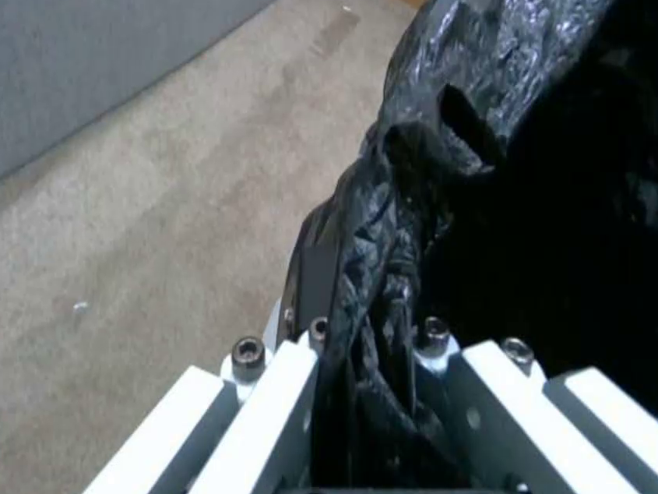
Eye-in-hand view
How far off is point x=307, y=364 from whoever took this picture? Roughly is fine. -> 9 centimetres.
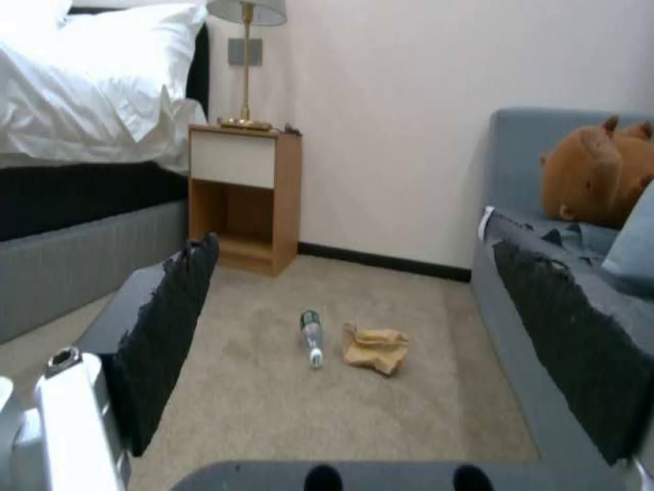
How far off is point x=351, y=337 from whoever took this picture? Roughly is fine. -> 89 centimetres.
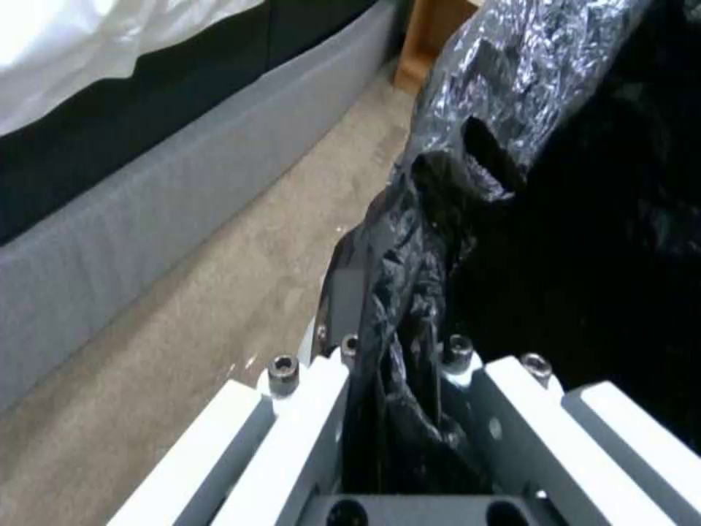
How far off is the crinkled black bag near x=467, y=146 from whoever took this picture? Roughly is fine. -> 11 centimetres.
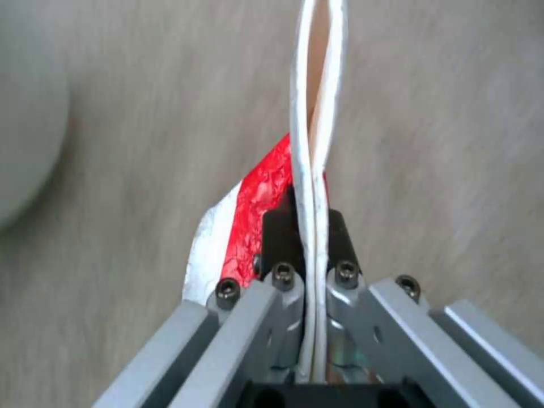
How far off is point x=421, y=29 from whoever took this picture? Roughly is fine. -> 40 centimetres.
